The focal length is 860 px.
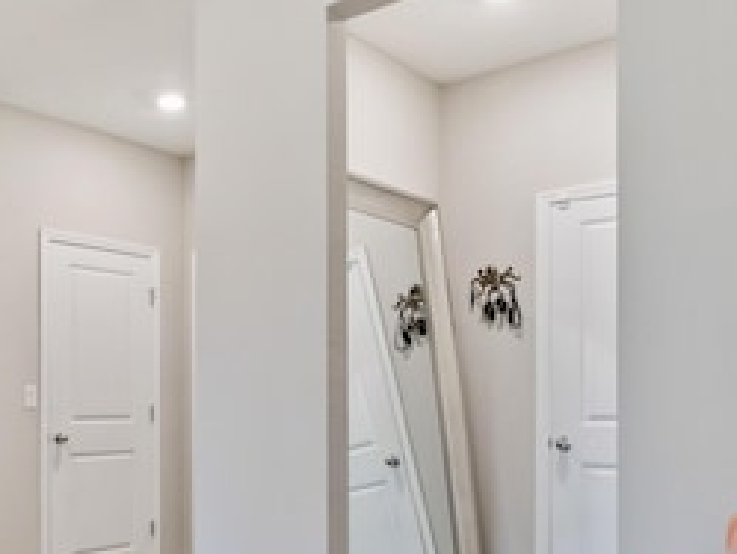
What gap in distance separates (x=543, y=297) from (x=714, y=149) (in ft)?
6.70

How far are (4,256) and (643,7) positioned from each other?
11.4ft

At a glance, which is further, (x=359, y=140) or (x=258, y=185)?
(x=359, y=140)

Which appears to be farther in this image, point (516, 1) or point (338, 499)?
point (516, 1)

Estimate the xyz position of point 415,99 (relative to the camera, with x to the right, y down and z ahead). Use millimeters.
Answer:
(188, -808, 4314)

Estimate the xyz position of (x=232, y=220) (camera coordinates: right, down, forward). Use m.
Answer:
(-0.49, -0.19, 3.05)

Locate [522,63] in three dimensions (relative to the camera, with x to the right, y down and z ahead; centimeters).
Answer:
(67, -94, 430)

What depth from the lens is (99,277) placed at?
4998mm

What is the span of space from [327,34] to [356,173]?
0.98m

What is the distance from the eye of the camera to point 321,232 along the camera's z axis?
9.26 feet

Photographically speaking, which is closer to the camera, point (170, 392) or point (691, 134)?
point (691, 134)

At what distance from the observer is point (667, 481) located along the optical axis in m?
2.01

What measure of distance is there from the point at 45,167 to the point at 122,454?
1.73 meters

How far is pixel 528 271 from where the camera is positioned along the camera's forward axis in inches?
164

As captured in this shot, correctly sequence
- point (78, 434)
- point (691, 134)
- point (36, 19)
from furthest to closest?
point (78, 434), point (36, 19), point (691, 134)

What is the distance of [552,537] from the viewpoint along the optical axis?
394cm

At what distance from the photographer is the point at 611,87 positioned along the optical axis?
4.08m

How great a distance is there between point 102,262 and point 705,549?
393cm

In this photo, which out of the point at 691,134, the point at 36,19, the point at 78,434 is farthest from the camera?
the point at 78,434

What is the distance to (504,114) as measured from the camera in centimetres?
434

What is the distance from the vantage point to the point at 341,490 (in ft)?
8.98

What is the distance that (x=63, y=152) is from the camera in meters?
4.88

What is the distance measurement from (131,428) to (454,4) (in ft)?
9.79
